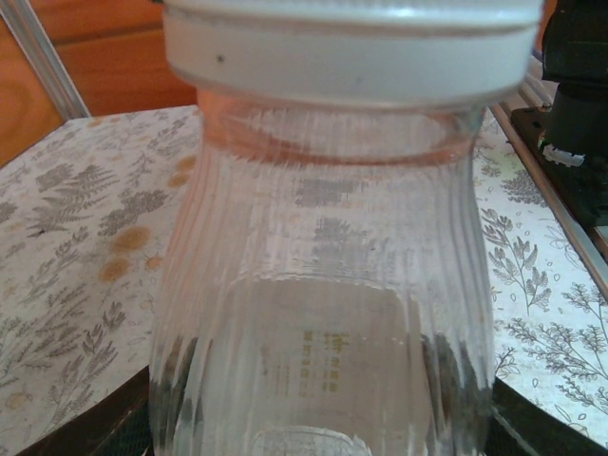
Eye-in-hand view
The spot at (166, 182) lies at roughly 0.445 m from the camera.
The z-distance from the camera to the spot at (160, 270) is 0.325 m.
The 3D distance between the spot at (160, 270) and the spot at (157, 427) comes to 0.277 m.
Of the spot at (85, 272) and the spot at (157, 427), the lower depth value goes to the spot at (157, 427).
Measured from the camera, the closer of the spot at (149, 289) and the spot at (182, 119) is the spot at (149, 289).
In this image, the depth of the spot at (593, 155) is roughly 0.321 m.
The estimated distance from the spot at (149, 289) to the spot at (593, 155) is 0.400 m.
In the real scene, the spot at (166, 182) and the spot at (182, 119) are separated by 0.198 m, point to point.
